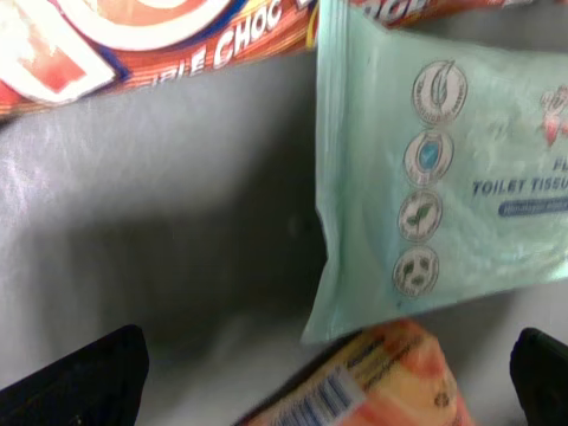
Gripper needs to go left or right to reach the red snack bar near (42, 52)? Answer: left
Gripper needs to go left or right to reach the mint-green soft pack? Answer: right
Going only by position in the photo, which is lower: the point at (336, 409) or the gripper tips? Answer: the point at (336, 409)
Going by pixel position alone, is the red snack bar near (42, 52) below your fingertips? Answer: no
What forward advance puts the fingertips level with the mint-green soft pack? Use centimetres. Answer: 2.7 centimetres
